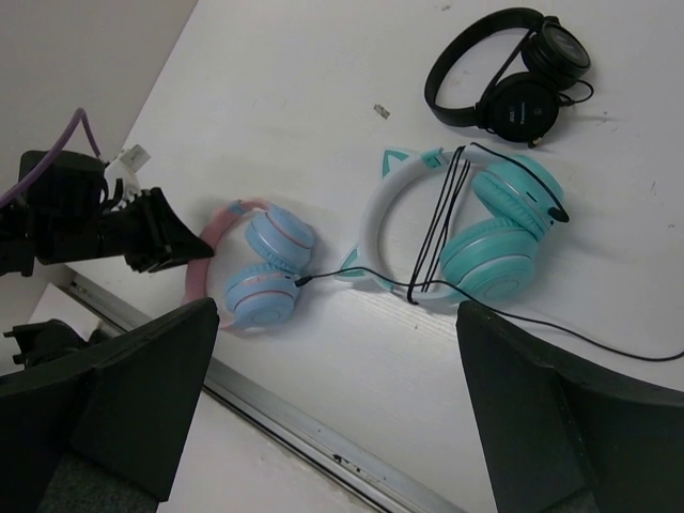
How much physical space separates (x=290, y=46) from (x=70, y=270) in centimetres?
58.2

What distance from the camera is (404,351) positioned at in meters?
0.443

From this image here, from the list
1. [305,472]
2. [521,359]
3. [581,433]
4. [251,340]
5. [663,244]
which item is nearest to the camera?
[581,433]

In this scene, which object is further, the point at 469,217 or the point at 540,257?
the point at 469,217

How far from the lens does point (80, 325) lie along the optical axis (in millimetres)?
693

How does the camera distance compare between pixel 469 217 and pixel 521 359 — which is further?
pixel 469 217

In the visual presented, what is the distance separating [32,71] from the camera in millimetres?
679

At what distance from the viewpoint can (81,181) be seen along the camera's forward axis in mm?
425

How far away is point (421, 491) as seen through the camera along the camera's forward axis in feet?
1.297

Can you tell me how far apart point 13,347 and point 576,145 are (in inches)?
26.29

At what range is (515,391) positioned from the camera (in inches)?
3.78

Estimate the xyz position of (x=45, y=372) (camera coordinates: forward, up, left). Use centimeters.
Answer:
(8.1, -2.3, 6.0)

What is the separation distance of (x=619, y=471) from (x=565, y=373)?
23 mm

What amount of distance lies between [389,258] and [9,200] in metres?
0.381

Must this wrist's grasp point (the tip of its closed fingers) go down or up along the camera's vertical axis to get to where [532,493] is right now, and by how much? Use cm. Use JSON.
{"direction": "down", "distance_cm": 3.1}

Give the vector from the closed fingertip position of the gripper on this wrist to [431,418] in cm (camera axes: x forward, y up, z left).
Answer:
(26.1, -14.3, -8.4)

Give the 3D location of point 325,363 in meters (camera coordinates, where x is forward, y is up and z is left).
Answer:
(0.480, -0.126, 0.030)

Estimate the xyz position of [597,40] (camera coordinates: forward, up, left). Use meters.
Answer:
(0.451, 0.232, -0.268)

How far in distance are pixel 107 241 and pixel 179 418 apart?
42.9 centimetres

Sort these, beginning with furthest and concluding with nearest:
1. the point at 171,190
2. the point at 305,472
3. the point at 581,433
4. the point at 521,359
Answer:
the point at 171,190, the point at 305,472, the point at 521,359, the point at 581,433

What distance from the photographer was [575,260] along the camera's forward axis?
395mm

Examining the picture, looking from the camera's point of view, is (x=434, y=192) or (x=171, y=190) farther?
(x=171, y=190)

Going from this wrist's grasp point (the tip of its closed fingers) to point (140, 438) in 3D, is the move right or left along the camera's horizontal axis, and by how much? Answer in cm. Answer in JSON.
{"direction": "left", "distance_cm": 4.3}

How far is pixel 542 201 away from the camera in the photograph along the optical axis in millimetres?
356

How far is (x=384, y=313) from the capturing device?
0.466 m

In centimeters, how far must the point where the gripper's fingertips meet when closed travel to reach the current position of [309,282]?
37.7

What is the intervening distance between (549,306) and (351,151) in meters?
0.311
